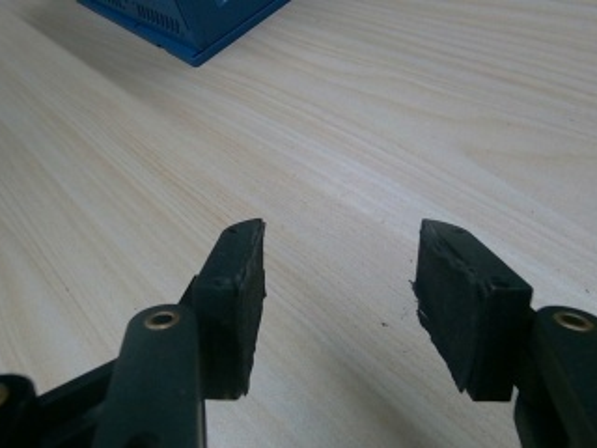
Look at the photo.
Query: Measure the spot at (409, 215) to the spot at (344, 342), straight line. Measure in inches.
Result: That's roughly 2.3 inches.
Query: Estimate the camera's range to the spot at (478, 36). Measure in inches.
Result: Estimated at 8.8 inches.
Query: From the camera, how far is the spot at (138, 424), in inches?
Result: 2.0 inches.
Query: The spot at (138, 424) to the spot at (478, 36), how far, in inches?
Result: Around 9.7 inches, point to point.
